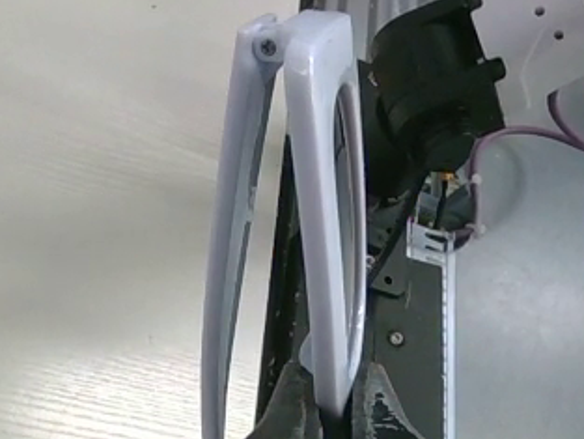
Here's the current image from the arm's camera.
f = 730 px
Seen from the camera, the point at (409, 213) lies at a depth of 53.7 cm.
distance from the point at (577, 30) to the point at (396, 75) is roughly 10.6 cm
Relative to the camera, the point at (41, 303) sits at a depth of 40.5 cm.
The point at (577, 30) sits 40.7 cm from the camera.
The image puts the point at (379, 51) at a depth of 46.1 cm.
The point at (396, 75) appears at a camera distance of 44.7 cm.
